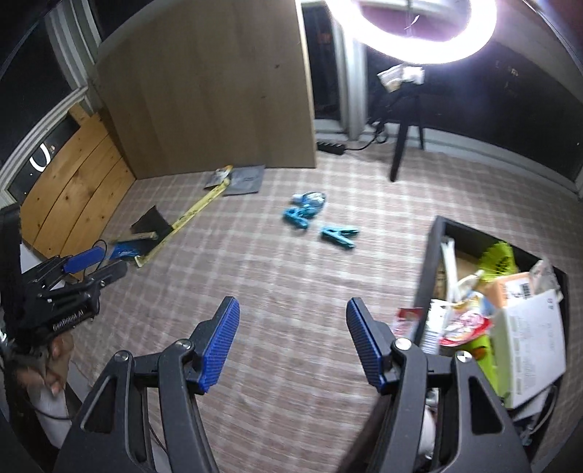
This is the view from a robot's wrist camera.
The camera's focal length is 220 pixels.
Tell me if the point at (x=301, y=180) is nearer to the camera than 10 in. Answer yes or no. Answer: no
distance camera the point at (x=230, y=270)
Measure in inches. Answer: approximately 12 in
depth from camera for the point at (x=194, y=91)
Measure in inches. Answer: approximately 13 in
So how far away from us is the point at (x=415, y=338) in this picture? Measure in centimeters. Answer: approximately 19 cm
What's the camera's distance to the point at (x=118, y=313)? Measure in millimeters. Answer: approximately 309 mm
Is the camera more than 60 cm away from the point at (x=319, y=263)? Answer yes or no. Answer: no
